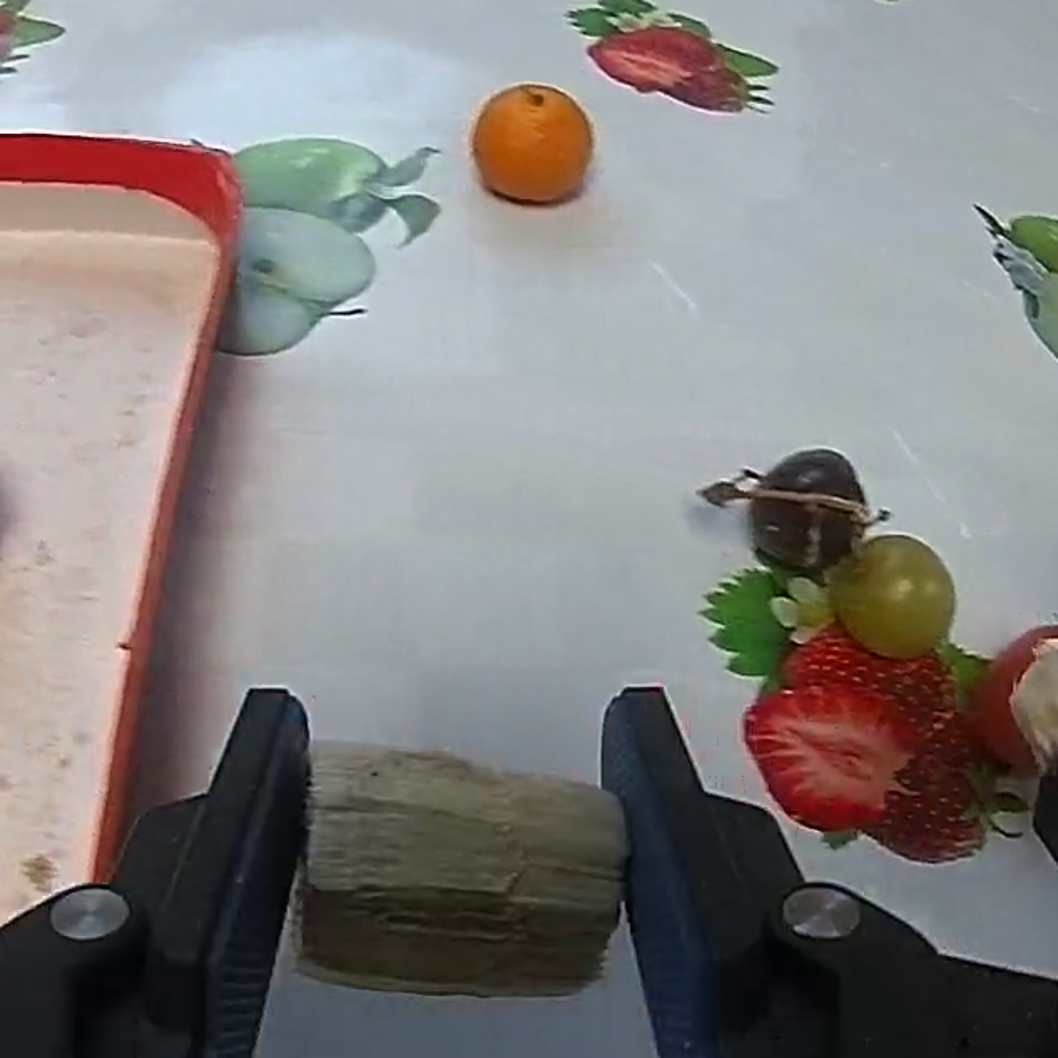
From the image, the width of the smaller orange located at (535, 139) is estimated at 1.4 inches.
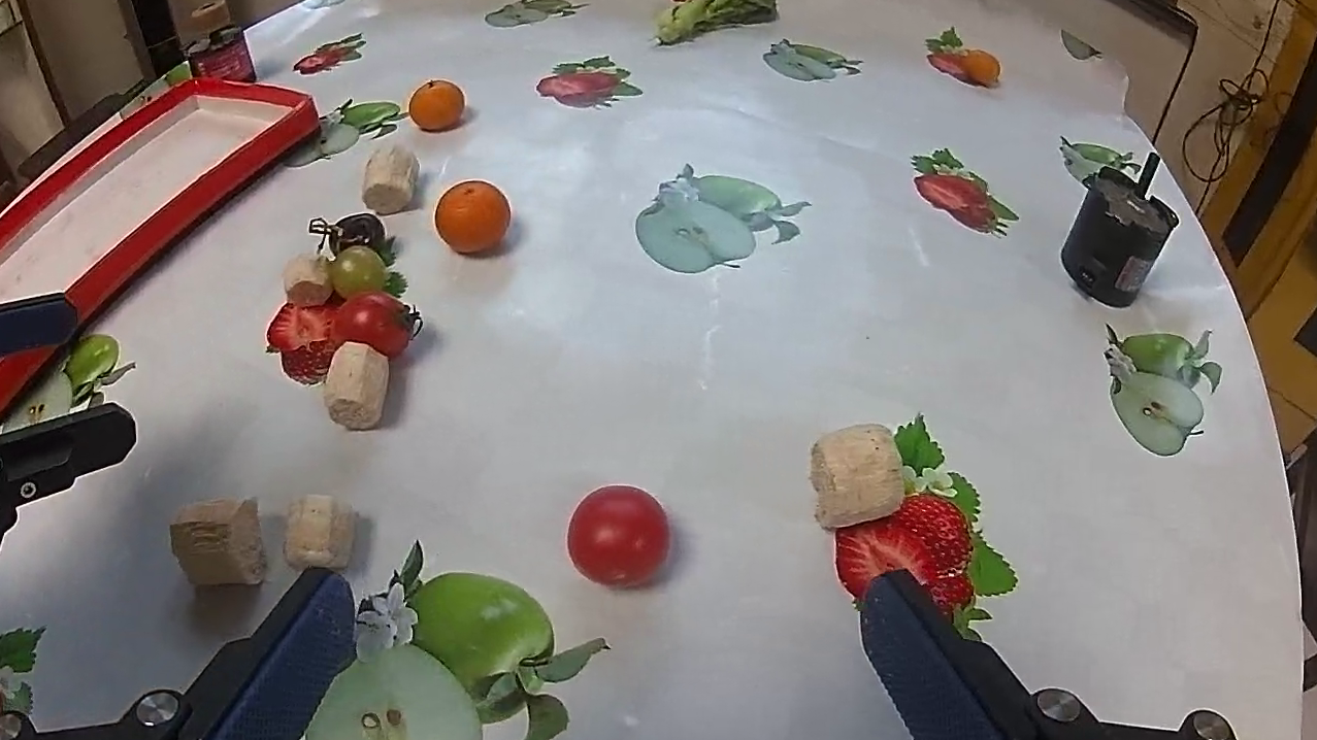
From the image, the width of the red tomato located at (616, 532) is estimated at 1.2 inches.
